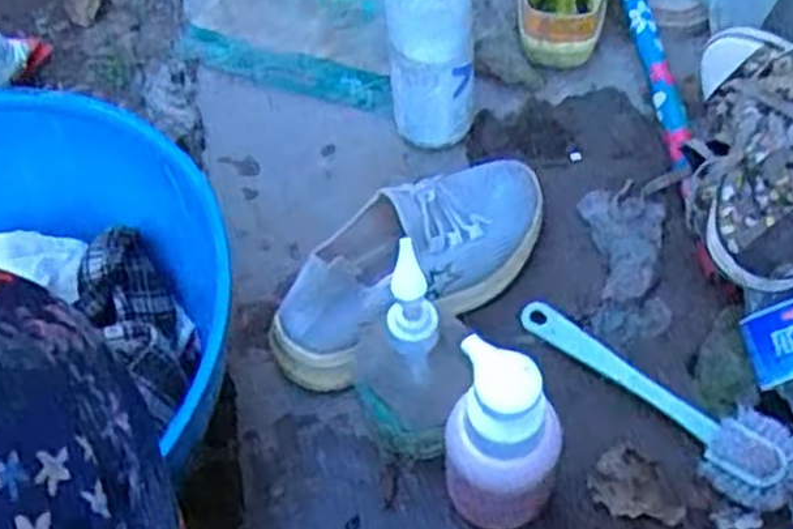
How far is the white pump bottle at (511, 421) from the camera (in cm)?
53.0
